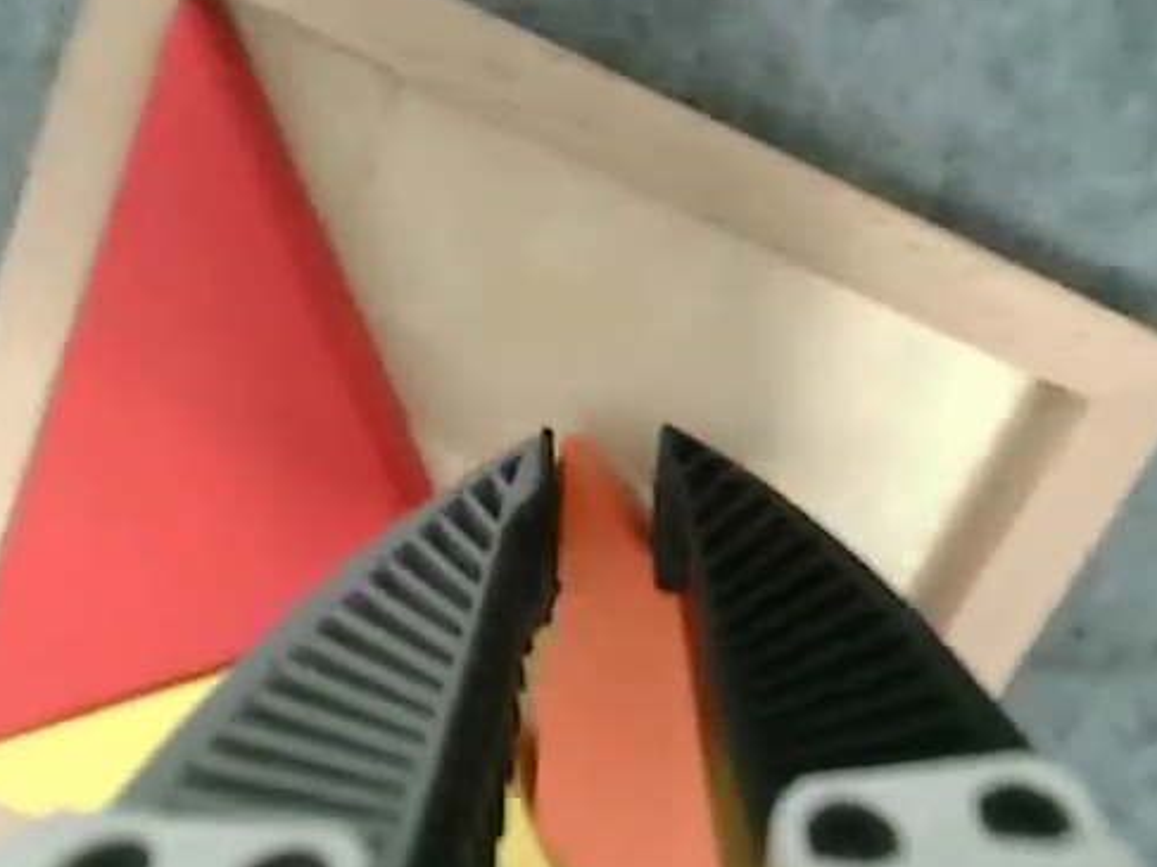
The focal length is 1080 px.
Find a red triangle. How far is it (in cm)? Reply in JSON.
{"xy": [226, 447], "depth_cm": 11.7}
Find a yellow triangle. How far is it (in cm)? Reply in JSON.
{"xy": [72, 763], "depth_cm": 13.2}
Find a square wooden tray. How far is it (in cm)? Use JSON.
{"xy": [573, 252], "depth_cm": 11.3}
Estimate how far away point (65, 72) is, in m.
0.108
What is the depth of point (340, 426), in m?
0.115
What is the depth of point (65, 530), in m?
0.122
